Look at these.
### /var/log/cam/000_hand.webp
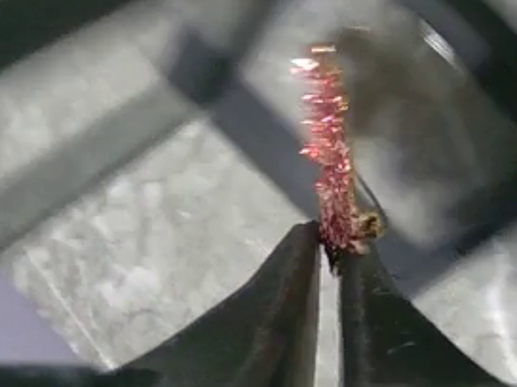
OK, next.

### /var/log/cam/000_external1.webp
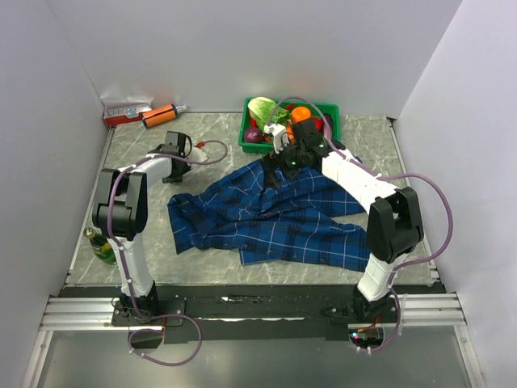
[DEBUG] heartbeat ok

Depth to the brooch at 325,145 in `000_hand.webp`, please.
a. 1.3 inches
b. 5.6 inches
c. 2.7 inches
b. 5.6 inches
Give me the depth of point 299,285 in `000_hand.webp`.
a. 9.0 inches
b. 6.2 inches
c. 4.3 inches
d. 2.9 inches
c. 4.3 inches
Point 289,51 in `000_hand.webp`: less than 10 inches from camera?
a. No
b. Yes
b. Yes
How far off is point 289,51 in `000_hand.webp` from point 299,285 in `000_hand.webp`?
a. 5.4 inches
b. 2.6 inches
b. 2.6 inches
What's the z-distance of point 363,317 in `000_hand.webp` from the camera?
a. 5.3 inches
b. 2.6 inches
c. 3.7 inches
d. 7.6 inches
c. 3.7 inches
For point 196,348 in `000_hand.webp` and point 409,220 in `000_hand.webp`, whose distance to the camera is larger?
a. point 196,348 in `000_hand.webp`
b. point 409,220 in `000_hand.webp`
b. point 409,220 in `000_hand.webp`
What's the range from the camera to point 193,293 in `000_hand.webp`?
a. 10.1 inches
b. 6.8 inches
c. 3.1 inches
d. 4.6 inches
a. 10.1 inches
